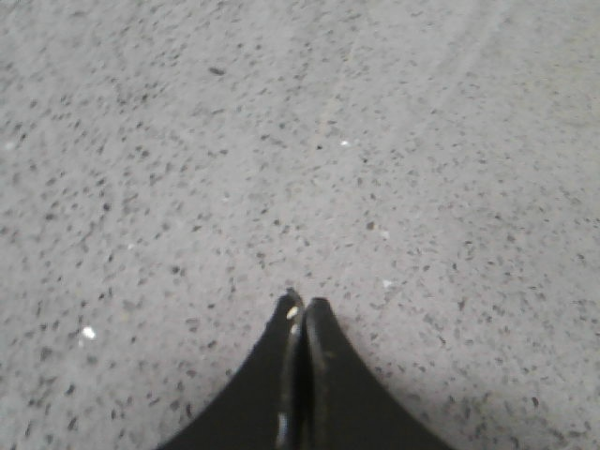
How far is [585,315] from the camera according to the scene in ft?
0.567

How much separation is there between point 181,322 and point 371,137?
0.361 ft

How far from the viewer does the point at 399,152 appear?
196 millimetres

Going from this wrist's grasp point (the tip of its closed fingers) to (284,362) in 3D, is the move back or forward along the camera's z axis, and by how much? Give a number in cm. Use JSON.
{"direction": "back", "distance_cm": 3.1}

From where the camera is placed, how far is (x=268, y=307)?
0.147 meters

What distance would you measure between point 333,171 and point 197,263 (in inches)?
2.61

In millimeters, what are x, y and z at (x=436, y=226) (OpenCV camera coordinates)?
(52, 4, 179)

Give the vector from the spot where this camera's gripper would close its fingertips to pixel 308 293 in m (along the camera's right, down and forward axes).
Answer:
(0.001, -0.006, 0.035)

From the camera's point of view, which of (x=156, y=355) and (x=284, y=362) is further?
(x=156, y=355)

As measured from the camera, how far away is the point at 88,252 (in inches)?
5.61

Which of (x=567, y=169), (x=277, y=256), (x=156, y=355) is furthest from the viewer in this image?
(x=567, y=169)

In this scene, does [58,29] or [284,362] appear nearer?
[284,362]

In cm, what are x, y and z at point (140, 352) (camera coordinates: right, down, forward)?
(-4.6, 3.9, 13.1)

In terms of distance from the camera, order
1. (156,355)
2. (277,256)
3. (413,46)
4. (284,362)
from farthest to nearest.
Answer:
(413,46), (277,256), (156,355), (284,362)

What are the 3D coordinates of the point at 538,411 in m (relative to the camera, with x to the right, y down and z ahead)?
(0.075, 0.063, 0.148)

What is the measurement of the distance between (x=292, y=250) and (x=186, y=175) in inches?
1.86

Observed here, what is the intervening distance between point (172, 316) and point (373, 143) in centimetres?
10.8

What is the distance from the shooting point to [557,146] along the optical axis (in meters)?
0.223

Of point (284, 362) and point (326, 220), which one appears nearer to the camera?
point (284, 362)

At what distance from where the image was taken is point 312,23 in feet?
0.750

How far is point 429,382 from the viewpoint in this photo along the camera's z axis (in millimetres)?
146

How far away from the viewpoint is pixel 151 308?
13.8 centimetres

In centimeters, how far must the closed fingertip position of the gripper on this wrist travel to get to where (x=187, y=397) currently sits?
3.9

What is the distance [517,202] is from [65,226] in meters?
0.174

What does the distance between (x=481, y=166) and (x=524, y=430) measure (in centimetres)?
10.7

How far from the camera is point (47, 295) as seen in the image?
133mm

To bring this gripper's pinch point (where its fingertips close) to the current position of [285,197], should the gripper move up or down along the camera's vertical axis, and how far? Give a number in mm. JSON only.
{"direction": "up", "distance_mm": 39}
